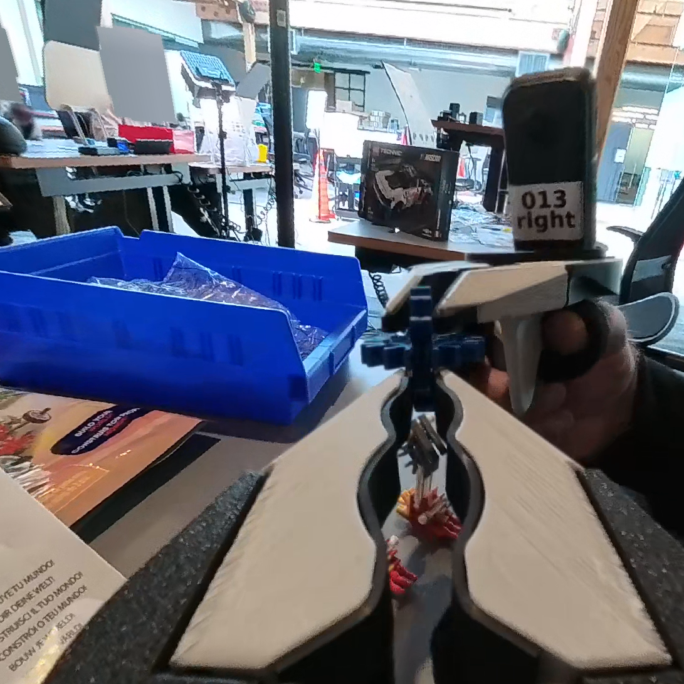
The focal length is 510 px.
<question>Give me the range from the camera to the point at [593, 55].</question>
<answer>203.9 in from the camera.</answer>
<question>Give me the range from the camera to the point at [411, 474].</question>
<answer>14.4 in from the camera.</answer>
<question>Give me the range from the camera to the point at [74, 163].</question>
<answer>88.0 in from the camera.</answer>
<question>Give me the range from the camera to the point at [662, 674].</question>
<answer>2.0 in from the camera.</answer>
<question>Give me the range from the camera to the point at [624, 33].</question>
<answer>127.7 in from the camera.</answer>
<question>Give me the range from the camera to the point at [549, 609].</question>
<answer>2.4 in from the camera.</answer>
